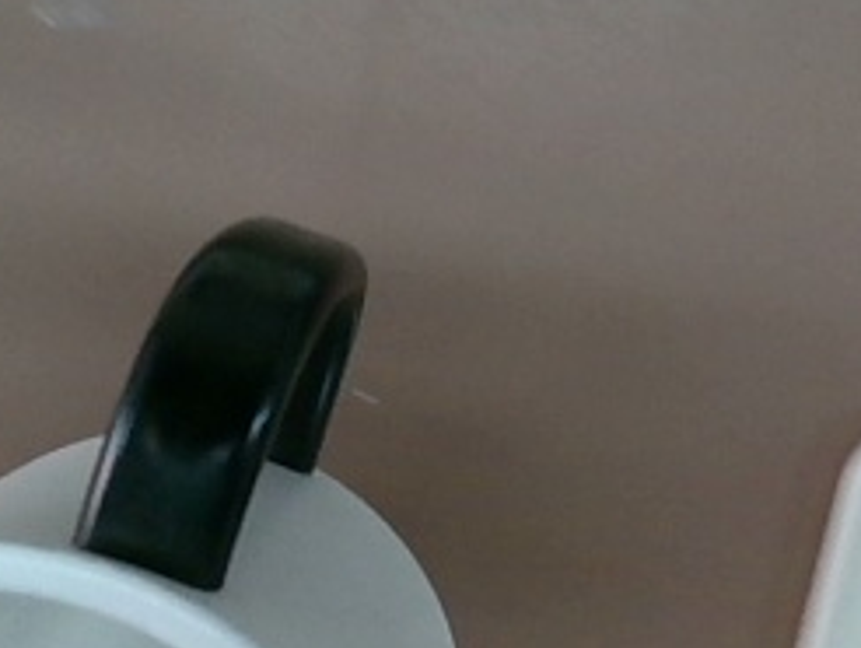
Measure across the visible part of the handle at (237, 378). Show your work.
Real size ≈ 3.9 cm
Opposite edges: (165, 571), (293, 230)
Apparent size = sqrt((293 - 165)^2 + (571 - 230)^2) = 364 px
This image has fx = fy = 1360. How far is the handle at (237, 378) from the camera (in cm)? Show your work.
Depth = focal length * real size / apparent size = 1360 * 3.9 / 364 = 14.6 cm
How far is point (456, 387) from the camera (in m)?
0.457
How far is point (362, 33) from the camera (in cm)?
42.9
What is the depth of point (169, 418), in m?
0.133
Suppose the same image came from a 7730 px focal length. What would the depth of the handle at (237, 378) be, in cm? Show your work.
Depth = focal length * real size / apparent size = 7730 * 3.9 / 364 = 82.8 cm
